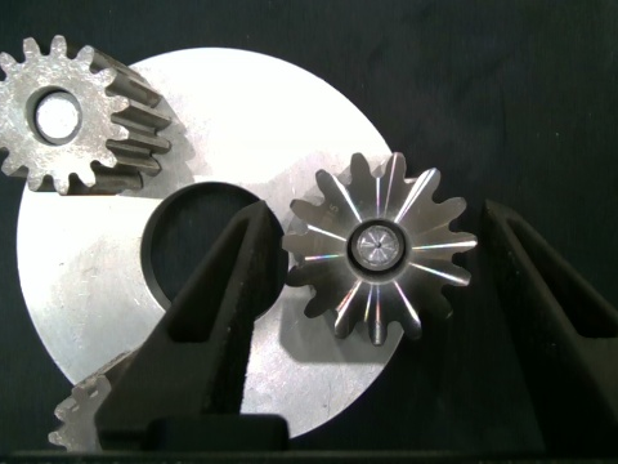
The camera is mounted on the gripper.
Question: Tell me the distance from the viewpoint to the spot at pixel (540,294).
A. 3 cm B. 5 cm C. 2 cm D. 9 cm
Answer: D

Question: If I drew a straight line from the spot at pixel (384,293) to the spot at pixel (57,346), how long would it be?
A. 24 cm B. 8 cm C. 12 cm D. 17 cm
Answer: C

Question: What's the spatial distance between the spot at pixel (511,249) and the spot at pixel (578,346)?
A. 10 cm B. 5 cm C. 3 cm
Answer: C

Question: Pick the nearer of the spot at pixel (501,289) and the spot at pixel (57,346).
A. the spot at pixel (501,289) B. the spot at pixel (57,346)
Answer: A

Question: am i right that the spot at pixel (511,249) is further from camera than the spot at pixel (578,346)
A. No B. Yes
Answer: B

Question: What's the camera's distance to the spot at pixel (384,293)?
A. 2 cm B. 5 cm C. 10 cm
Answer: C

